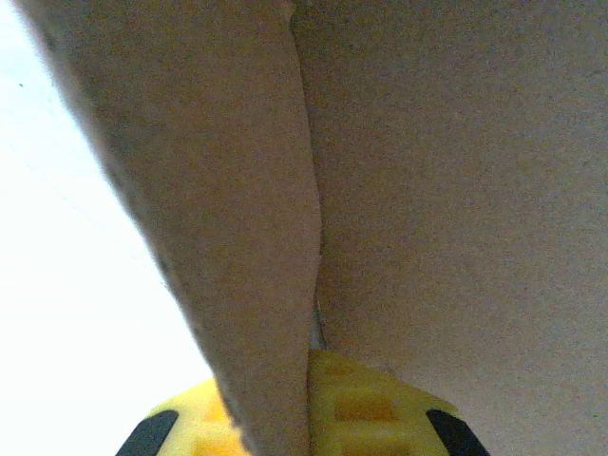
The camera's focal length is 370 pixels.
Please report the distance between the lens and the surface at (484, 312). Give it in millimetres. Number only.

80

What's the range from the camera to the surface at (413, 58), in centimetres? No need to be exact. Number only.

6

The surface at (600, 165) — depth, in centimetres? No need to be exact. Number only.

6

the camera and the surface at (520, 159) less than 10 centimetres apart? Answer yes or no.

yes

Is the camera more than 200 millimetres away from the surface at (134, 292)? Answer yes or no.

no

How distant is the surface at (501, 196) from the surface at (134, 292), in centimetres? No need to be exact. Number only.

9

